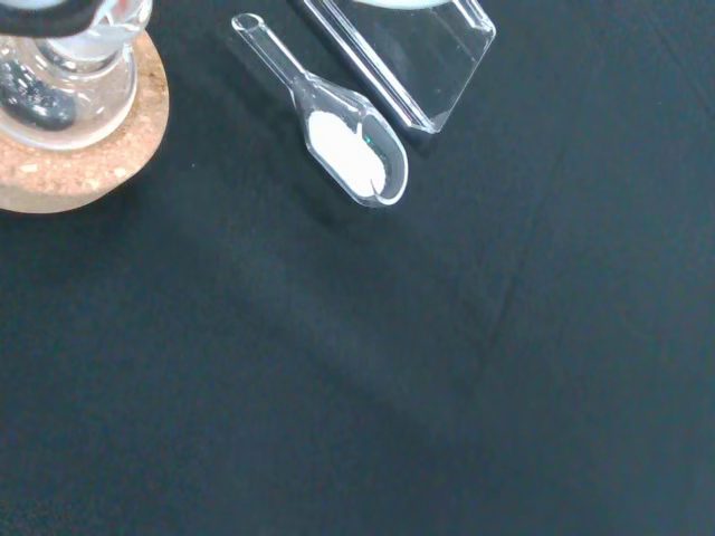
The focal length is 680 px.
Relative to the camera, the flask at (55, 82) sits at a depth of 20.6 cm.
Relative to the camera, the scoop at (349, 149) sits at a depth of 31.7 cm.
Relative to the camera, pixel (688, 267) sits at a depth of 53.2 cm.
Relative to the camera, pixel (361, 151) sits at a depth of 32.0 cm.
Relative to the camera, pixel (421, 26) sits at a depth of 37.0 cm.
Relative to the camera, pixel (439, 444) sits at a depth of 33.7 cm.
